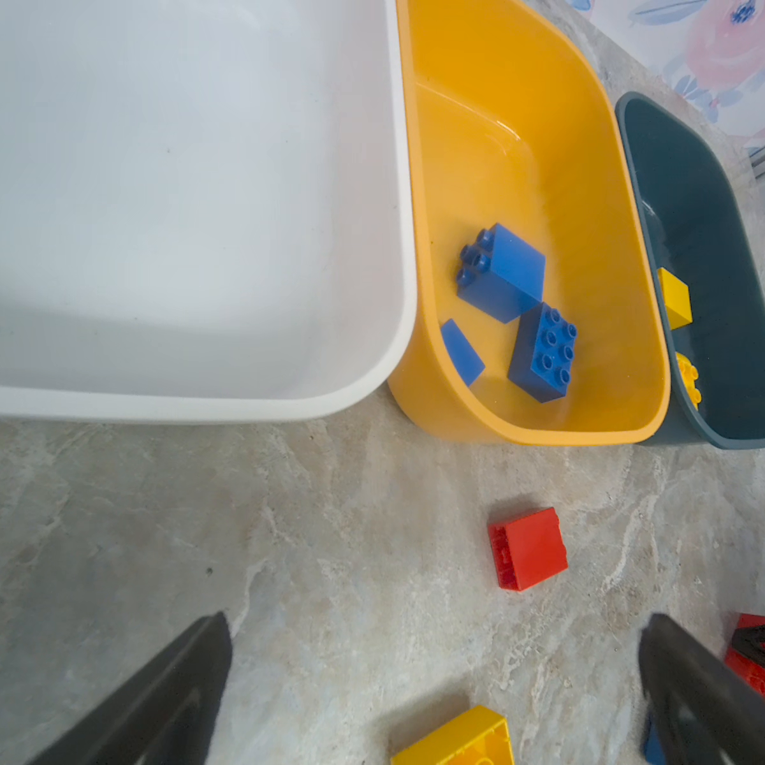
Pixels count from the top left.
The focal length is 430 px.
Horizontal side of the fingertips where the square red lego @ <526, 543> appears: right
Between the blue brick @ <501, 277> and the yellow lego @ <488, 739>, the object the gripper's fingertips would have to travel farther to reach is the blue brick.
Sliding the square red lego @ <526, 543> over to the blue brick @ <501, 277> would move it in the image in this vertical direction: up.
